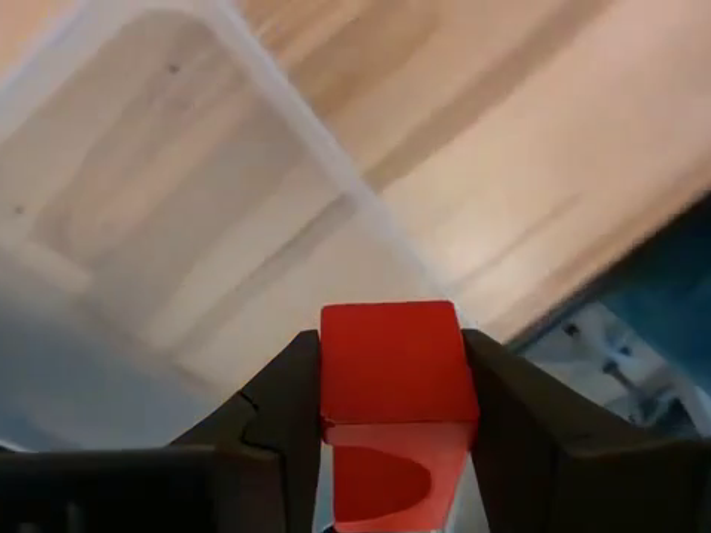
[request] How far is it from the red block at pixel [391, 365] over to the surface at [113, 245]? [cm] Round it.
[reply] Around 13 centimetres.
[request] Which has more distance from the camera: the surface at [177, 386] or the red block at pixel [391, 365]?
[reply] The surface at [177, 386] is further away.
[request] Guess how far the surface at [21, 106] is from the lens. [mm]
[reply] The camera is 147 millimetres from the surface at [21, 106].
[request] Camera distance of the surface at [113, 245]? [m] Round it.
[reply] Looks like 0.18 metres.
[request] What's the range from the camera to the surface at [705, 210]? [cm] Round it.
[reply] The surface at [705, 210] sits about 27 centimetres away.
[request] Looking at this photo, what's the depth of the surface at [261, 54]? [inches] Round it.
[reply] Roughly 6 inches.
